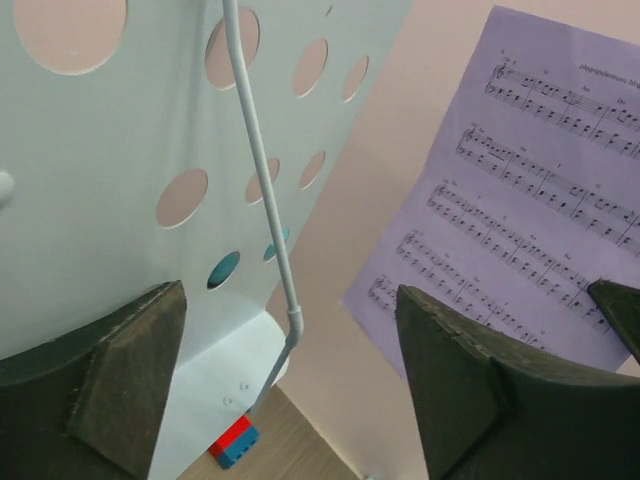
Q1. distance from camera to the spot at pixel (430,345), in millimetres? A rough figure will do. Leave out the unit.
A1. 115

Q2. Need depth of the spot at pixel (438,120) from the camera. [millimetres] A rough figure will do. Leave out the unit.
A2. 563

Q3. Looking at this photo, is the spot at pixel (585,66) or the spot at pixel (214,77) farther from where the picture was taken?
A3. spot at pixel (585,66)

